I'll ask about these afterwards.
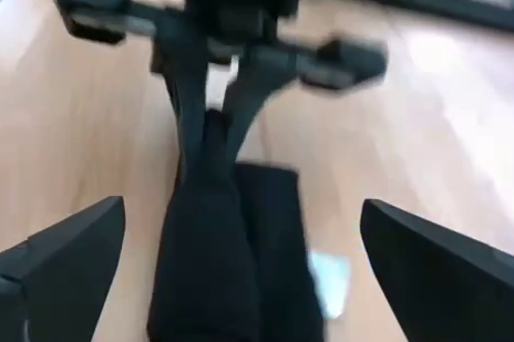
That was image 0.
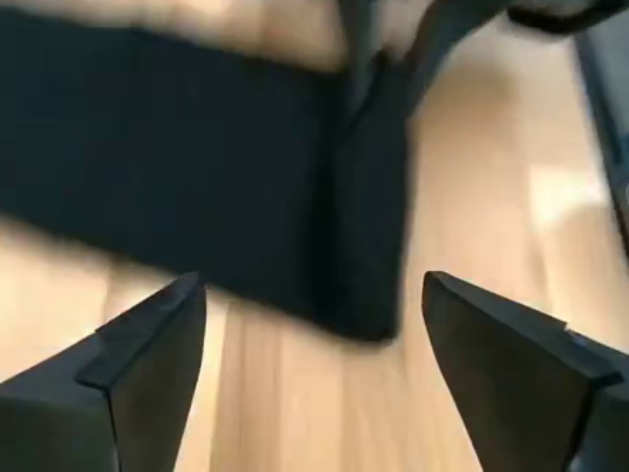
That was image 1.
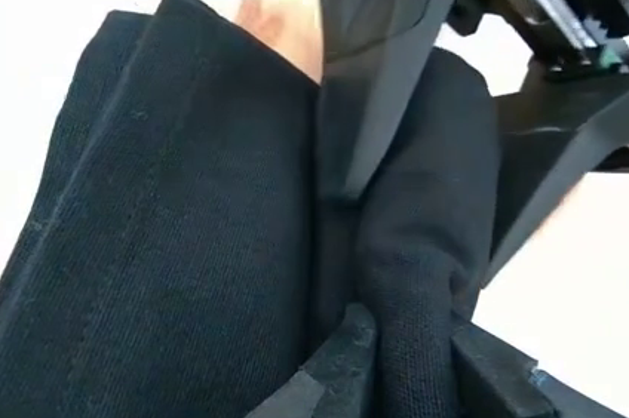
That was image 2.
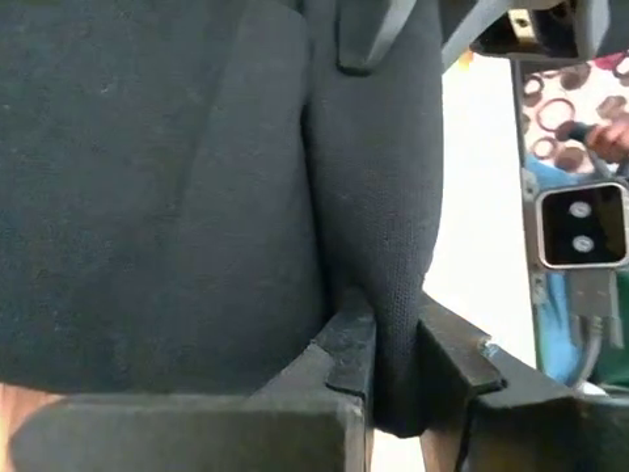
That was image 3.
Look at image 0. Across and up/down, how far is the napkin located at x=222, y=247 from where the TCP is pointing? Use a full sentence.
Pointing the fingers straight at the napkin located at x=222, y=247 calls for a shift of 0.2 in left and 1.7 in down.

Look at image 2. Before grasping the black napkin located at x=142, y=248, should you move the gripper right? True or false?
false

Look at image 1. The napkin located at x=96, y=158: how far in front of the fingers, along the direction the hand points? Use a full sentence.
Along the gripper's pointing direction, the napkin located at x=96, y=158 lies ahead of the fingertips by 3.7 in.

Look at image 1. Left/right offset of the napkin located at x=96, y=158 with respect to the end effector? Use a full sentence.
To be in line with the napkin located at x=96, y=158, the fingertips should slide 3.3 in left.

